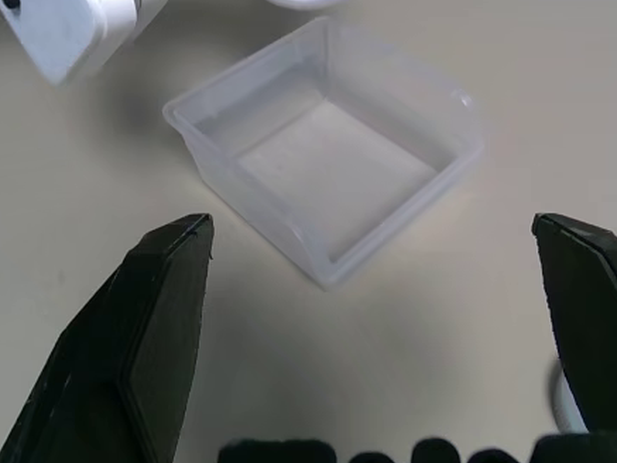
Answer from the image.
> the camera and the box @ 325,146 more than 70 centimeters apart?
no
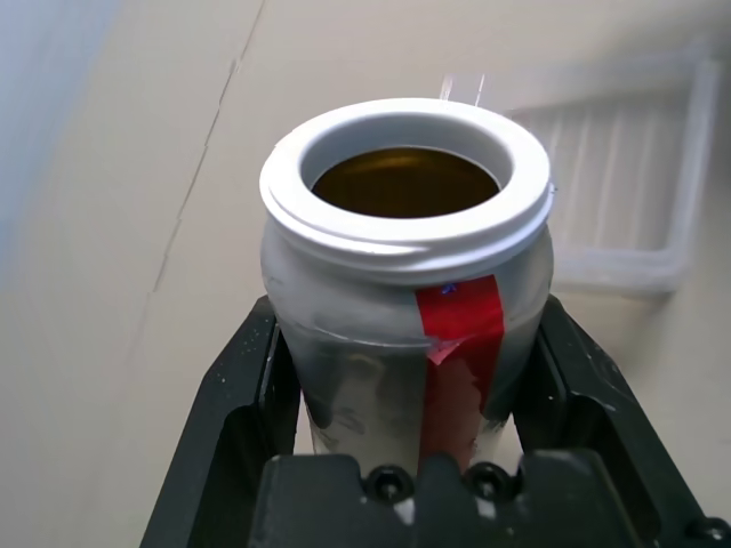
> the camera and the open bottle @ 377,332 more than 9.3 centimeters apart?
no
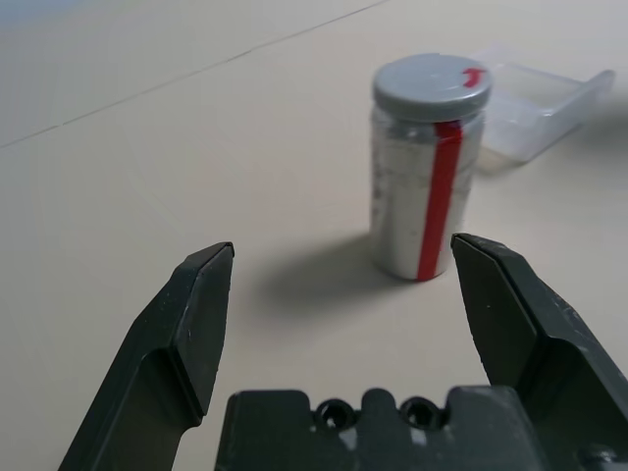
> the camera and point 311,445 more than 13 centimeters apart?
no
